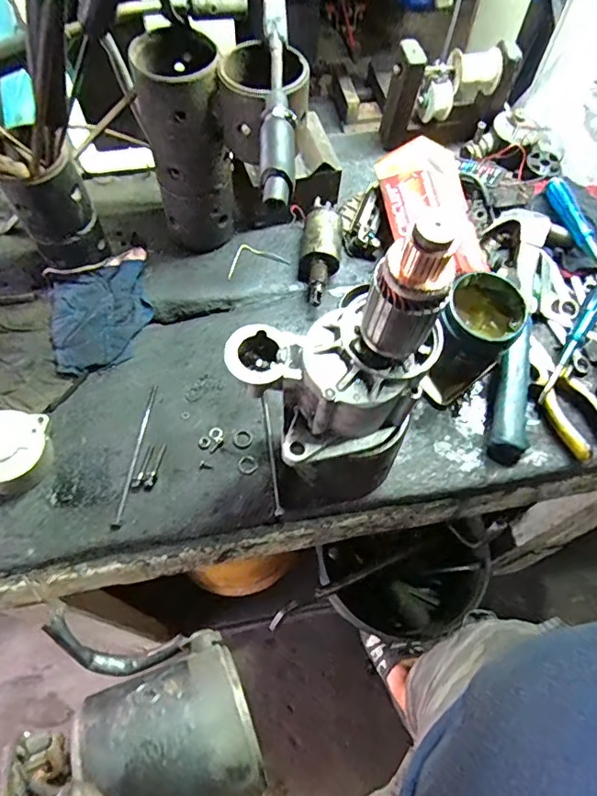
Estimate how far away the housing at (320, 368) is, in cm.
44.1
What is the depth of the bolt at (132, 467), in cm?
57.4
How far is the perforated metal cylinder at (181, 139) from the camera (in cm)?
60.9
